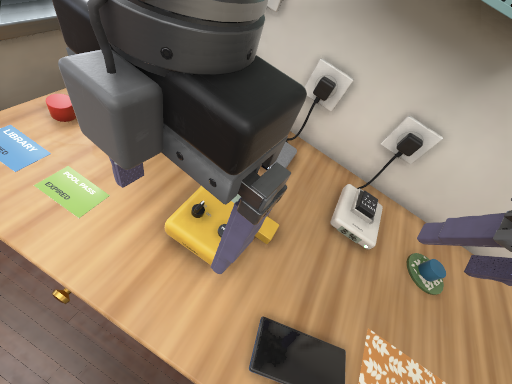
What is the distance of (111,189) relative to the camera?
40.4cm

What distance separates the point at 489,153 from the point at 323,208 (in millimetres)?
343

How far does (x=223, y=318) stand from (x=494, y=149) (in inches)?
23.49

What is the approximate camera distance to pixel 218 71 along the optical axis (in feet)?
0.30

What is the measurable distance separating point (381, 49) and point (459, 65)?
5.27 inches

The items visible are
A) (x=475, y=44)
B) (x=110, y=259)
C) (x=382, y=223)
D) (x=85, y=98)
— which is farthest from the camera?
(x=382, y=223)

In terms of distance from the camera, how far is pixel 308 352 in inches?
14.17

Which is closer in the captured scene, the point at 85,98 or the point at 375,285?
the point at 85,98

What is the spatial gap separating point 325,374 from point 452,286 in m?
0.40

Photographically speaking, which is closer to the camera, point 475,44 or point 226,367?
point 226,367

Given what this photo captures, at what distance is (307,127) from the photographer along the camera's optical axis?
645mm

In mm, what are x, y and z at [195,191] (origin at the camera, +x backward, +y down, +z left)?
(-458, -1, 112)

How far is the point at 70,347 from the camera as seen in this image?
84.0 cm

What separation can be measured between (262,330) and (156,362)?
2.550ft

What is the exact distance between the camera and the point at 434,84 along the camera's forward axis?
0.47 m

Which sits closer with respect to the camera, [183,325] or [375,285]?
[183,325]

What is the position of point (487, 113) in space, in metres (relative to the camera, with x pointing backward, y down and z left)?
(-0.459, -0.146, -0.430)

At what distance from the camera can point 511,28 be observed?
1.257ft

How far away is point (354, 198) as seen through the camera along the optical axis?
0.55 metres

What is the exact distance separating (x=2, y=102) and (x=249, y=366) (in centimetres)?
64.3

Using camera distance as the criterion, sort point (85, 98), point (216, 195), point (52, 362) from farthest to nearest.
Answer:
1. point (52, 362)
2. point (216, 195)
3. point (85, 98)

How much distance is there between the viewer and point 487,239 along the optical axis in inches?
8.11

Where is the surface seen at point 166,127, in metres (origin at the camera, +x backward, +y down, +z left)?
(-0.109, -0.029, 0.040)
